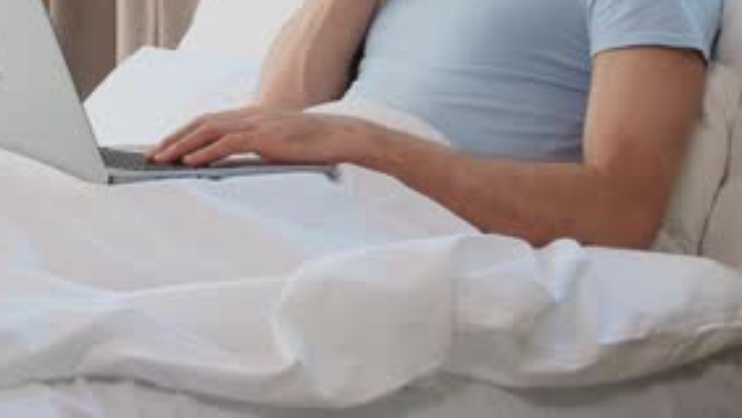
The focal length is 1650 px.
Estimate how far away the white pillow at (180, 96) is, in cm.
210.4
